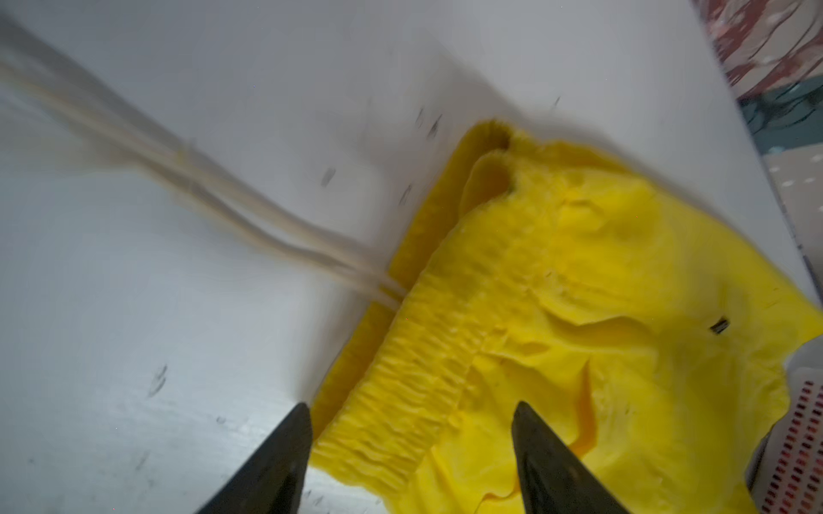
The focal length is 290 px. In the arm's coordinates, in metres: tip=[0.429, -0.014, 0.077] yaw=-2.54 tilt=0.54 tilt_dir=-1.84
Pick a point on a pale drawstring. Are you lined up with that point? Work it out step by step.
Pale drawstring: at (232, 213)
Spot straight below the gripper: (374, 368)
Offset right in the image: about -0.052 m
Offset up in the image: about 0.061 m
Image right, in the arm's axes = (cos(yaw), sin(yaw)) = (cos(-2.54), sin(-2.54)) = (-0.824, -0.566)
Image up, in the arm's axes = (-sin(yaw), cos(yaw)) = (0.566, -0.824)
Move = offset right * image right + offset up * image up = -0.052 * (-0.824, -0.566) + 0.061 * (0.566, -0.824) = (0.077, -0.021) m
Target = tip + move = (0.429, -0.014) + (0.077, -0.021) = (0.506, -0.035) m
Length of the move = sqrt(0.077^2 + (-0.021)^2) = 0.080 m
Lined up (within 0.02 m)? 0.080 >= 0.02, so no
